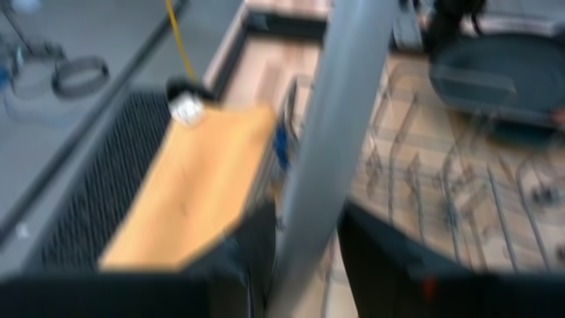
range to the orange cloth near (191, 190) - 335 mm.
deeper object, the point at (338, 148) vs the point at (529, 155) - The point at (529, 155).
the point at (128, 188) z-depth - 583 mm.
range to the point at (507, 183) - 368 mm.
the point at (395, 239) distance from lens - 71 mm.
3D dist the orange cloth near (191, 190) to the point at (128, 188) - 326 mm.
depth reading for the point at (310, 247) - 83 mm.
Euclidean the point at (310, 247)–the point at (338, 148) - 30 mm.
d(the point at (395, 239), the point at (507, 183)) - 397 mm.
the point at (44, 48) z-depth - 1764 mm.
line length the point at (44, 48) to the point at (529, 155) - 2402 mm.
